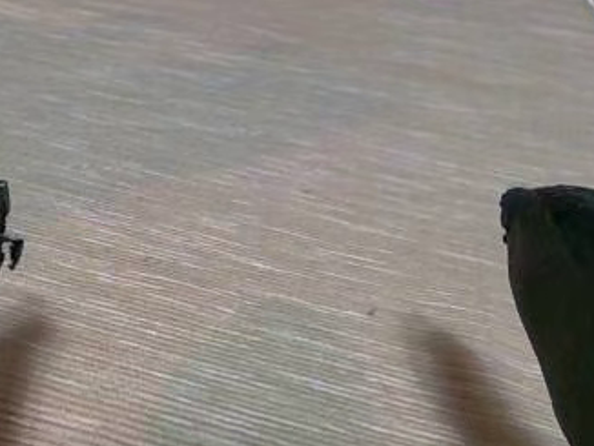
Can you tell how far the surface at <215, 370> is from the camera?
About 14.0 cm
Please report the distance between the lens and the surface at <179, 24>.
About 28.7 cm
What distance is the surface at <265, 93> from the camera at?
About 24.4 cm
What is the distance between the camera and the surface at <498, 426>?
About 14.0 cm
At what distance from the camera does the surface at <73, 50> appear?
About 25.2 cm
